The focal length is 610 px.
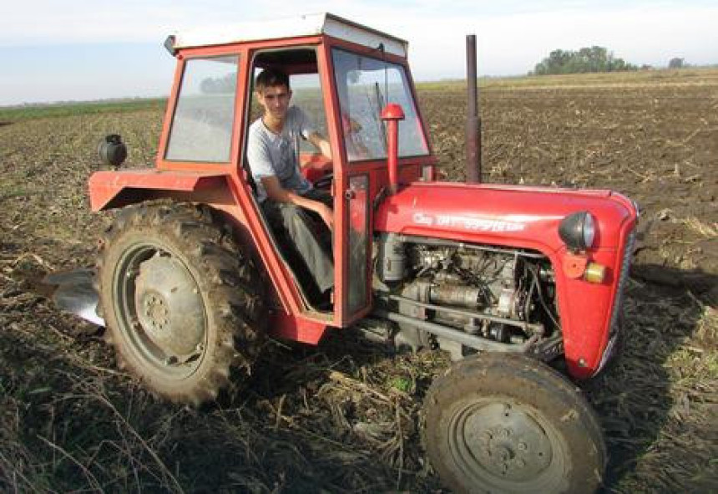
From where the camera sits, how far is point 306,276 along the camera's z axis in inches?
139

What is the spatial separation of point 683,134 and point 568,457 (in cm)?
1318

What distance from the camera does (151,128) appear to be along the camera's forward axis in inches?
1166

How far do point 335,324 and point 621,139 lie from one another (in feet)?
39.5

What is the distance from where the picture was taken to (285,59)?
12.7 feet

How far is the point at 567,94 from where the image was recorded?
31.7m

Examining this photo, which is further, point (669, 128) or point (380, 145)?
point (669, 128)

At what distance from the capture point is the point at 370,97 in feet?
11.6

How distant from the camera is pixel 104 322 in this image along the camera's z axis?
3982 millimetres

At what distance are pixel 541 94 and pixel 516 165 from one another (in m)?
24.6

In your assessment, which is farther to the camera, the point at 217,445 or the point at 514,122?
the point at 514,122

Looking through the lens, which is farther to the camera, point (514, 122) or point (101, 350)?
point (514, 122)

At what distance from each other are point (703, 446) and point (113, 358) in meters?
3.57

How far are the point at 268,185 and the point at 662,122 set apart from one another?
15.3m

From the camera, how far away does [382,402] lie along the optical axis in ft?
11.8

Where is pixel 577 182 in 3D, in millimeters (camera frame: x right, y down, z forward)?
(3282, -966, 9164)

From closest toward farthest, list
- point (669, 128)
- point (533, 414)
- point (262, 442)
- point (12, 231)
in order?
point (533, 414) → point (262, 442) → point (12, 231) → point (669, 128)

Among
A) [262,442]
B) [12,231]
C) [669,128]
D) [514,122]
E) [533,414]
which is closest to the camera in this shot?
[533,414]

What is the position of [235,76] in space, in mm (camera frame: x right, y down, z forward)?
(-681, -941, 3369)

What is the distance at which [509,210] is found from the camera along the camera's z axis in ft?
10.0

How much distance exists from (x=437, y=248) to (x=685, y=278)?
2.99 metres

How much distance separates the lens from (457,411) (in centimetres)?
282

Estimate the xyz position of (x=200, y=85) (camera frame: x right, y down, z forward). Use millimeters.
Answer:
(-921, -938, 3547)
